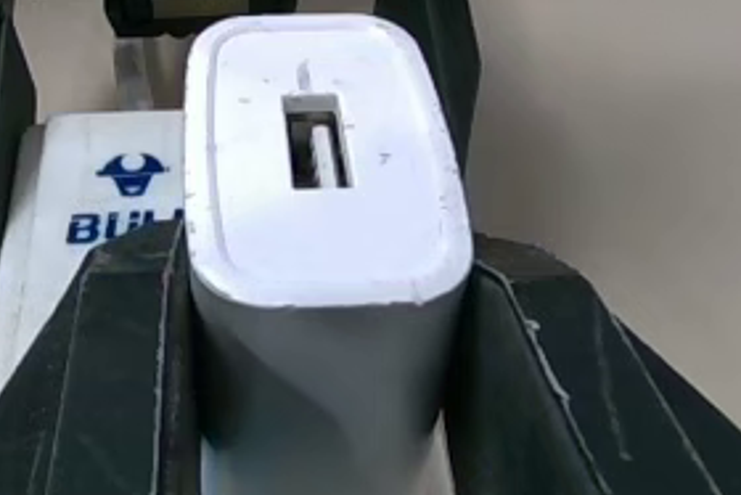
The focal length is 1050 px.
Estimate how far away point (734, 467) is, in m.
0.064
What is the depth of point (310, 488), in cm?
9.6
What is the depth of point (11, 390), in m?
0.069
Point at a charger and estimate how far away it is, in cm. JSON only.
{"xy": [329, 239], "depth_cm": 8.3}
